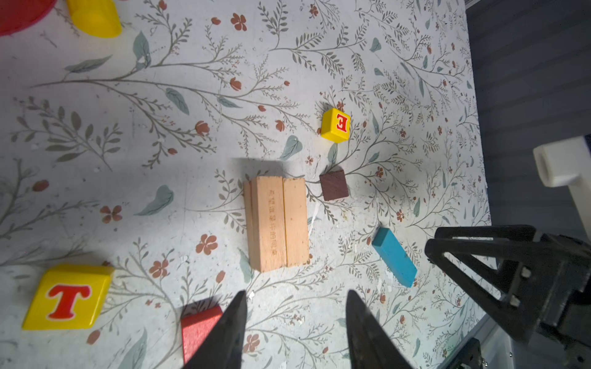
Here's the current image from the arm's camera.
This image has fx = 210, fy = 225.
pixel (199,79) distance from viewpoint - 7 inches
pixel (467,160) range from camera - 18 inches
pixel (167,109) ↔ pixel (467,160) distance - 23 inches
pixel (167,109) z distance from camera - 7 inches
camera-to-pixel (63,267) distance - 5 inches
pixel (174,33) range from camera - 7 inches
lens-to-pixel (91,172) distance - 6 inches
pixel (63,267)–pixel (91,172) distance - 2 inches
